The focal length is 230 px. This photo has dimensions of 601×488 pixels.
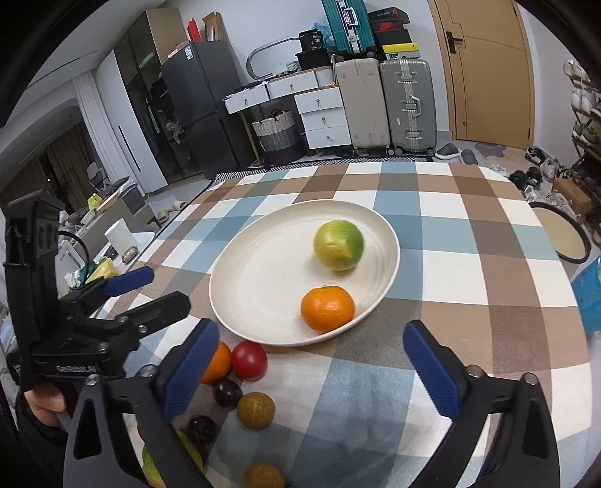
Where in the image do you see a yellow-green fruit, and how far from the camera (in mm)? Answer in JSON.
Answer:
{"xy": [339, 245], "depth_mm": 201}

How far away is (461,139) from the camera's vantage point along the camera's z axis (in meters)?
1.77

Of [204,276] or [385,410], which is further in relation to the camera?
[204,276]

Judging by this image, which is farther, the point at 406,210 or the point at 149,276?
the point at 406,210

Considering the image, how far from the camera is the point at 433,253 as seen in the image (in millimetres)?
215

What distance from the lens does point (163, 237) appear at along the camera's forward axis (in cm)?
42.8

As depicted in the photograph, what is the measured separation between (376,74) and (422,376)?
5.965ft

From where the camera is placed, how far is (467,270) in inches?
7.39

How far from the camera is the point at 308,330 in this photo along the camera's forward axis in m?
0.19

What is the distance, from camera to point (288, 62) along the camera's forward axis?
1577 millimetres

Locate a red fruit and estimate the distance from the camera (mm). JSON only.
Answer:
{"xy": [248, 359], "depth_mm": 156}

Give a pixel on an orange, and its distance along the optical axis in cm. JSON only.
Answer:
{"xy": [328, 309], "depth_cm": 16.0}

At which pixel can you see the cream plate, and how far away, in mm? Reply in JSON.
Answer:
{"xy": [248, 296], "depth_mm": 234}

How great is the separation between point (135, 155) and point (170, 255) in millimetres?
3584

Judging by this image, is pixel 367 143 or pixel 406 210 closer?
pixel 406 210

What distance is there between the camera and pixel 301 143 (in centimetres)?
192.3

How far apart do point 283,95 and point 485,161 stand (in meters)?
1.73

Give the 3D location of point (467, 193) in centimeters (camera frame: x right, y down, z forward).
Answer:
(23.1, -9.6, 27.3)

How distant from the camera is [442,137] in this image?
1.78 meters

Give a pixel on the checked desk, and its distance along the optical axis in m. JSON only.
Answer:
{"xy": [469, 262], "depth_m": 0.194}

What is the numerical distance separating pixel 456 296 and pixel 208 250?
33.0cm

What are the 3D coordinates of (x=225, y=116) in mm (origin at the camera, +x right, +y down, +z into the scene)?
(-829, -1380, 1814)
